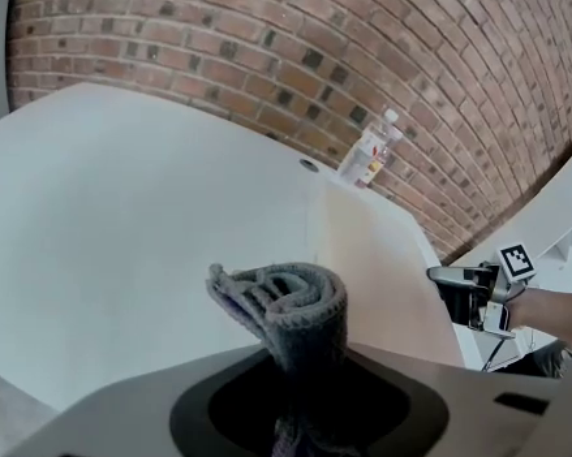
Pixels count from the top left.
Which is closer: the point at (159,199), the point at (291,115)? That would be the point at (159,199).
How far is the point at (353,94) away from the point at (293,147)? [cm] Roughly 22.4 cm.
What distance separates the point at (353,94) from the camera? [cm] Estimated at 45.9 cm.
How far does the camera sit from the point at (484,216)? [cm] I'd say 72.6 cm.
Work out how far the point at (293,147) is from the camera's viewpoint. [cm] Maybe 57.0 cm.
The point at (330,172) or the point at (145,184), farther from camera? The point at (330,172) is farther.
Estimate the real-world distance between the point at (291,115) and the point at (145,184). [cm] Close to 41.2 cm.
So how far is the point at (484,216) from the point at (330,172)? [cm] The distance is about 89.5 cm.
